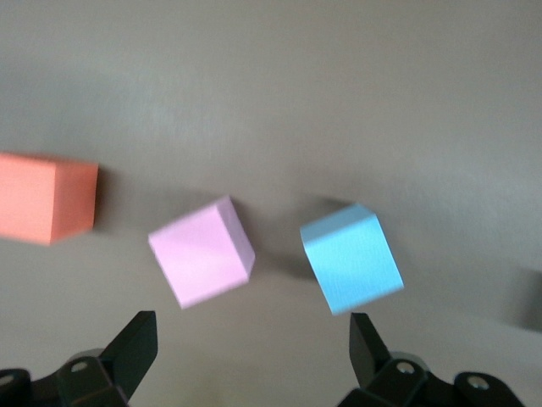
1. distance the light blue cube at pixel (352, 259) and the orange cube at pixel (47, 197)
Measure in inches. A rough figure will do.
9 in
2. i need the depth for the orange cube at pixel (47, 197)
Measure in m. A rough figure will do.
0.25 m from the camera.
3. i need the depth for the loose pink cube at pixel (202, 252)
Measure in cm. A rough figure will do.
Somewhere near 25 cm.
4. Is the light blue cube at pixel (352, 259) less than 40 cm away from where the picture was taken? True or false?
true
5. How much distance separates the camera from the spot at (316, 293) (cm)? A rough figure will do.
Approximately 32 cm.
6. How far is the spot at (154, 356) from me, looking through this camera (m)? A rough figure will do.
About 0.15 m from the camera.
